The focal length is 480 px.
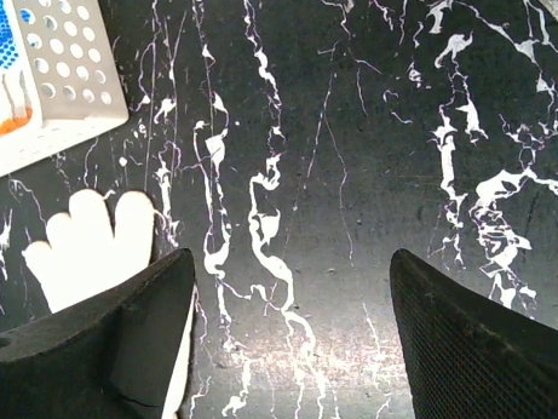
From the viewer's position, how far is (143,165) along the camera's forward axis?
34.1 cm

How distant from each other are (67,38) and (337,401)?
0.284 m

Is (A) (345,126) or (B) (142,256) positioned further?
(B) (142,256)

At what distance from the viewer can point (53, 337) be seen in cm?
7.8

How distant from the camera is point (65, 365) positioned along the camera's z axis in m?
0.069

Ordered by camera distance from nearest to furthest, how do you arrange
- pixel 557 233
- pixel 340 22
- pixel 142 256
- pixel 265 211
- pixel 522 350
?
1. pixel 522 350
2. pixel 557 233
3. pixel 340 22
4. pixel 265 211
5. pixel 142 256

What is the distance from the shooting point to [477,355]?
7.7 centimetres

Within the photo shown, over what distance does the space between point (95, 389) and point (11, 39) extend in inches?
12.70

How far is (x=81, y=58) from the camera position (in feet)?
1.004

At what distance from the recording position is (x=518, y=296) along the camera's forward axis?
0.247m

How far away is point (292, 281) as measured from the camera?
30.3cm

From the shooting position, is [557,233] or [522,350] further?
[557,233]

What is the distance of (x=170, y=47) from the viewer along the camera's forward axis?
31.9 cm

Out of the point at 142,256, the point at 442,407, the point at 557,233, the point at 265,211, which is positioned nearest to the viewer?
the point at 442,407

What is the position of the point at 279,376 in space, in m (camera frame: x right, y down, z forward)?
(0.000, 0.110, 0.316)

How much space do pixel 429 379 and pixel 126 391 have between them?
0.209ft

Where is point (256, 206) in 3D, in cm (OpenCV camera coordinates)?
(-1.5, -0.2, 30.7)

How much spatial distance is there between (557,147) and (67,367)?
24.0cm

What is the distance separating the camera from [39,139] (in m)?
0.313

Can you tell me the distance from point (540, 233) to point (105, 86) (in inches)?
11.04

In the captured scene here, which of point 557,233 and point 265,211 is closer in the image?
point 557,233

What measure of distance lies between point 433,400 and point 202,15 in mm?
277

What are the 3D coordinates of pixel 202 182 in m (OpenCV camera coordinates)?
(-0.051, -0.019, 0.322)
